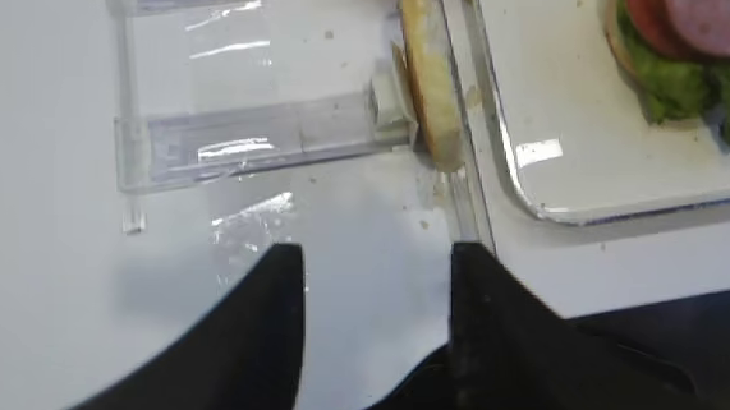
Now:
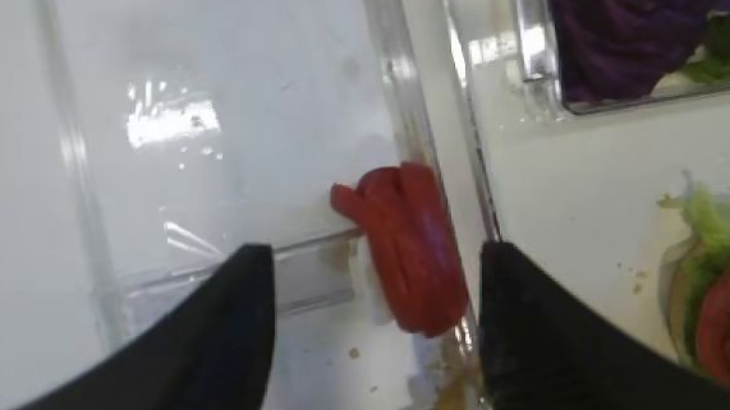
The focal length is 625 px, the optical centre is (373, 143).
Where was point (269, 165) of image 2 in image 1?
out of view
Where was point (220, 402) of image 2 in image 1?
on the gripper
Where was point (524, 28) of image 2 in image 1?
out of view
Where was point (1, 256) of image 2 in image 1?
out of view
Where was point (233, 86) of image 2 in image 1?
out of view
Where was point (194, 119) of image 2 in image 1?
out of view
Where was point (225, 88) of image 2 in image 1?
out of view
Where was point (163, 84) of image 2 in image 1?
out of view
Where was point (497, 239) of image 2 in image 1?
out of view
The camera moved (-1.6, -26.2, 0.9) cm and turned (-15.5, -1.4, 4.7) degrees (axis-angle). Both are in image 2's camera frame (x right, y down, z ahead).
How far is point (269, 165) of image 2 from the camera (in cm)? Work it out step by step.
Same point in image 1: out of view, so can't triangulate
Depth ≈ 32.1 cm
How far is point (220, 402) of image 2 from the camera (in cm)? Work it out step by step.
Same point in image 1: it moves with the camera, so can't triangulate
Depth ≈ 8.4 cm
